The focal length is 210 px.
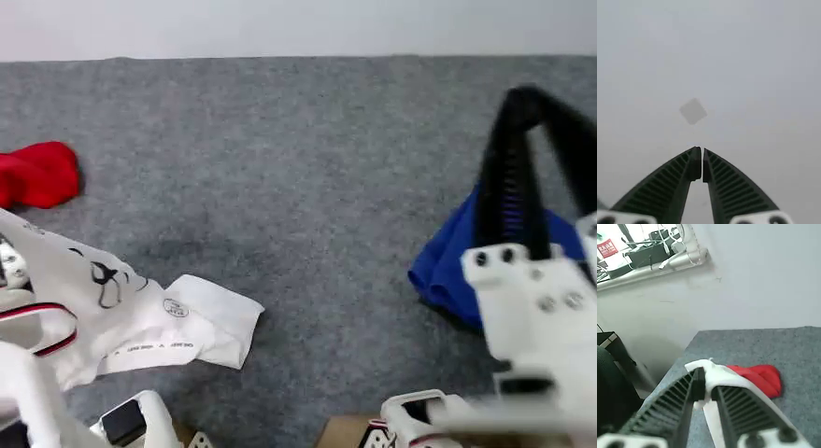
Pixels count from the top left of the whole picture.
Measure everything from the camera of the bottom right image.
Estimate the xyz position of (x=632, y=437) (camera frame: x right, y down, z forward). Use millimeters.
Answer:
(-27, 36, 75)

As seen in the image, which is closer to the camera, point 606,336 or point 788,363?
point 788,363

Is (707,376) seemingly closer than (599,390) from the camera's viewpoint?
Yes

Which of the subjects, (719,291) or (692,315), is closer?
(719,291)

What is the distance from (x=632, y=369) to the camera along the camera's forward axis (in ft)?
4.248

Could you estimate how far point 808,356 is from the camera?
49.4 cm

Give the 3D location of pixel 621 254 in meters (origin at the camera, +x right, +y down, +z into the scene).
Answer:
(-0.359, -0.333, 0.882)

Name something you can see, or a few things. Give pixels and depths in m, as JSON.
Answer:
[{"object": "pinched white cloth", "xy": [720, 375], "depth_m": 0.122}]

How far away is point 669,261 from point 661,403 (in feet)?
1.931

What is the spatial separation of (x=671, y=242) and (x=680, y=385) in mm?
622

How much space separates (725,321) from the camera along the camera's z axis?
70.5cm

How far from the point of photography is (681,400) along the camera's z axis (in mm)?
101

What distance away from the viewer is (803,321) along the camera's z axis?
56.4cm

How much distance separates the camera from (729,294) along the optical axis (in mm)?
626

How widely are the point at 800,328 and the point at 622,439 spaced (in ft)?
1.911

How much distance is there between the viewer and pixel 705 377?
0.410ft

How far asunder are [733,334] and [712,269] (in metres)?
0.218

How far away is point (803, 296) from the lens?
0.520 m
